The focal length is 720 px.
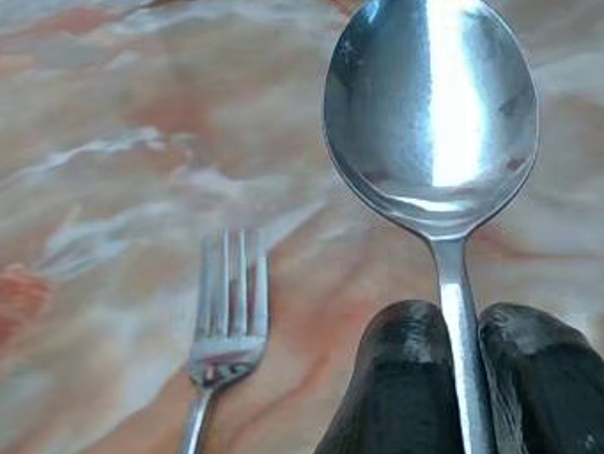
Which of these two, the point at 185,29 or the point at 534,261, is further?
the point at 185,29

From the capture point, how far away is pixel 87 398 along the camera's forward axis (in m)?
0.212

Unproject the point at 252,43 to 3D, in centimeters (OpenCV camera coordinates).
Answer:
(-2.6, -9.8, 39.6)

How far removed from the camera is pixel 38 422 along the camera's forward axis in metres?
0.208

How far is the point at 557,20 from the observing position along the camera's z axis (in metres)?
0.342

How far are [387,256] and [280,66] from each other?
0.164 m

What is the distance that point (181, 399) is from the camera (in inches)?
8.03

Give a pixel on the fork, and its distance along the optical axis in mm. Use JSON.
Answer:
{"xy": [202, 394], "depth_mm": 200}

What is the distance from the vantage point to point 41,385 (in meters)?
0.221

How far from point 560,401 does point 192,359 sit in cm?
15.8

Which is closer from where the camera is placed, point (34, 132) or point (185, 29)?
point (34, 132)

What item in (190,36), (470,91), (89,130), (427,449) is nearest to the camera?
(427,449)

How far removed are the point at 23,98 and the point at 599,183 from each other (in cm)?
30.0

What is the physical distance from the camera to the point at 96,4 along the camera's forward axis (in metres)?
0.500

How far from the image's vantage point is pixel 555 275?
0.207m

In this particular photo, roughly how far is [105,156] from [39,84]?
4.39 inches

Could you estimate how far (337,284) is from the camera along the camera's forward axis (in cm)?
22.6

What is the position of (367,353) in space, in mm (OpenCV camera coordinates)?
(8, 15, 84)

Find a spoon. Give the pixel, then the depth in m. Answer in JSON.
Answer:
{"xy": [431, 100], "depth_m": 0.133}
